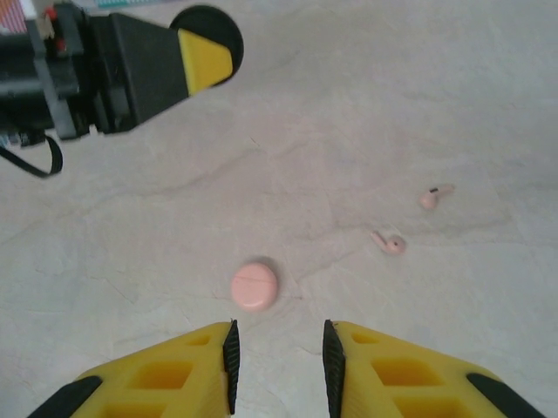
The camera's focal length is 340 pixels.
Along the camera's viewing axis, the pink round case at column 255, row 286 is 0.339 m out.
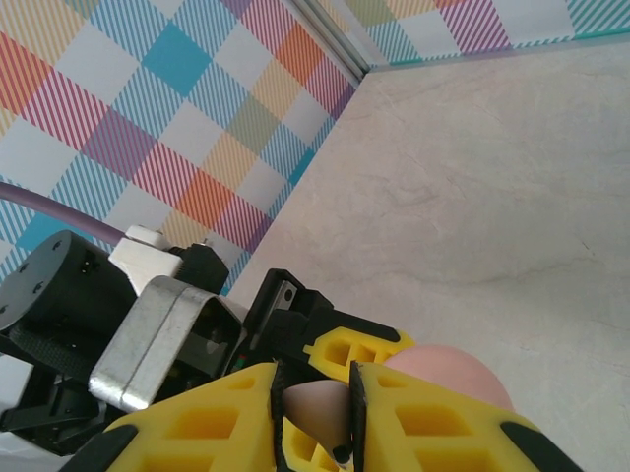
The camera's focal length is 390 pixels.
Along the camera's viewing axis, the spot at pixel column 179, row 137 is 0.687 m out.
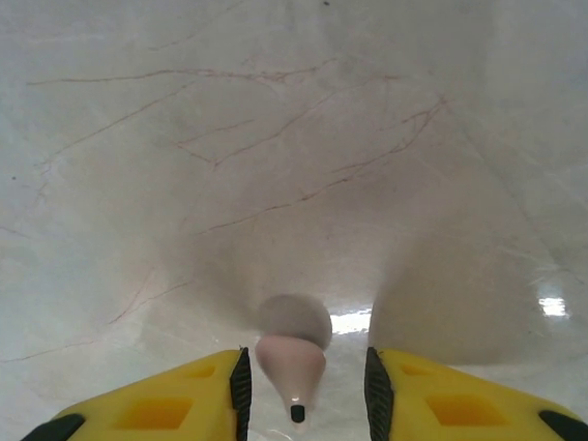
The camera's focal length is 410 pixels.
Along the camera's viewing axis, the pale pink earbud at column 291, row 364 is 0.095 m out.
